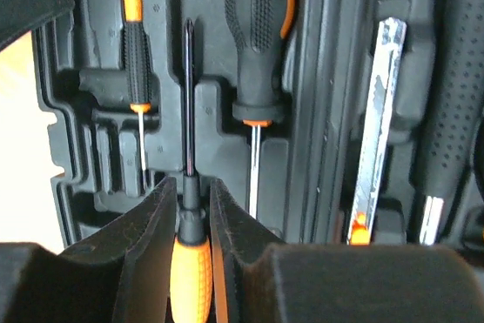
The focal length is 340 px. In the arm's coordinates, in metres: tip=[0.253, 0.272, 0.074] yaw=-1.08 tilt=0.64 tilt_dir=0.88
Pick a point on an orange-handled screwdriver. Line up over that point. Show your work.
Orange-handled screwdriver: at (191, 261)
Spot straight below the gripper: (213, 161)
Offset right in the picture ≈ -0.011 m
Offset up in the picture ≈ -0.060 m
Picture right, in the arm's axes = (cos(yaw), sin(yaw)) = (cos(-1.08), sin(-1.08)) = (0.471, -0.882)
Picture up, in the arm's axes = (-sin(yaw), cos(yaw)) = (0.882, 0.471)
Move = offset right · picture right + offset up · picture up = -0.011 · (0.471, -0.882) + (-0.060) · (0.882, 0.471) = (-0.058, -0.019) m
Target = tip + move = (0.253, 0.272) + (-0.058, -0.019) = (0.195, 0.253) m
Length of the move = √((-0.058)² + (-0.019)²) = 0.061 m
Lined up already (within 0.02 m)? 0.061 ≥ 0.02, so no
